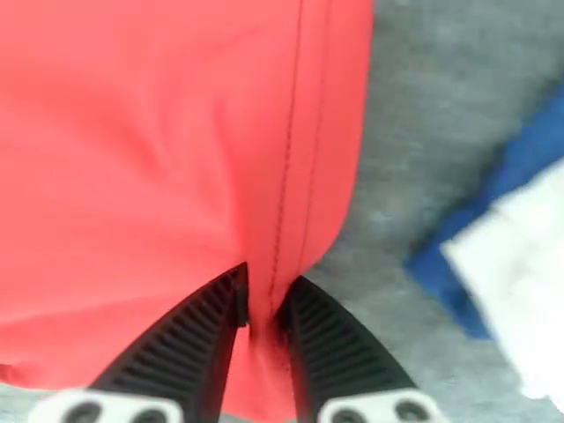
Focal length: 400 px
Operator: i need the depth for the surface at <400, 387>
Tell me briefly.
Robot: Maybe 0.082 meters.
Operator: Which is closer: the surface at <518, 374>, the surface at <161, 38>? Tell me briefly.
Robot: Closer: the surface at <161, 38>
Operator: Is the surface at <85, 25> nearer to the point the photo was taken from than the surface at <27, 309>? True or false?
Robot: true
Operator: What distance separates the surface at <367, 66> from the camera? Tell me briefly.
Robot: Looks like 0.119 meters.
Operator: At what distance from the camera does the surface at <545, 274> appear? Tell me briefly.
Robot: Roughly 0.106 meters.
